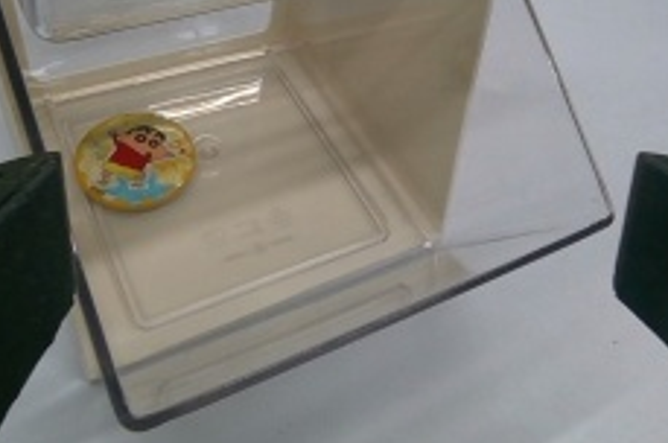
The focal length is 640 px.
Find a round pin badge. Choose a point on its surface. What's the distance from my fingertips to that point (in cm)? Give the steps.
Where the fingertips would meet: at (360, 189), depth ~ 11.2 cm
Round pin badge: at (138, 150), depth ~ 24.1 cm
Forward = object depth - fingertip depth = 24.1 - 11.2 = 12.9 cm
Right of the fingertips ~ -7.3 cm
Down from the fingertips ~ -1.3 cm
Straight-line distance = sqrt(forward**2 + right**2 + down**2) = sqrt(12.9**2 + (-7.3)**2 + (-1.3)**2) = 14.9 cm
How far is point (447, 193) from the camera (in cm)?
22.8
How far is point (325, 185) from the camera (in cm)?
25.0
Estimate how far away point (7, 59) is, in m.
0.120
